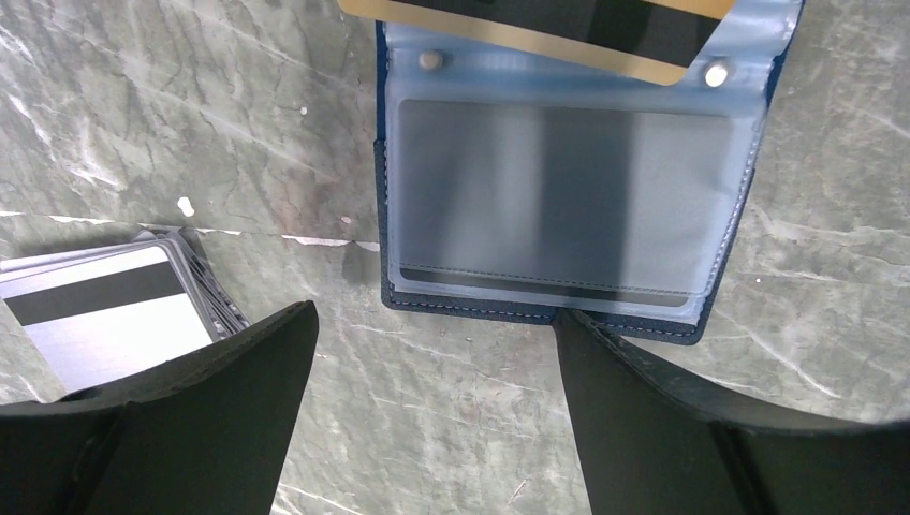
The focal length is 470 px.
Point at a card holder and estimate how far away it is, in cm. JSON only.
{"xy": [563, 171], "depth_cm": 12.3}
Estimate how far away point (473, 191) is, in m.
0.129
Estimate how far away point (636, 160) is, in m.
0.119
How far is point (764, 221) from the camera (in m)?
0.131
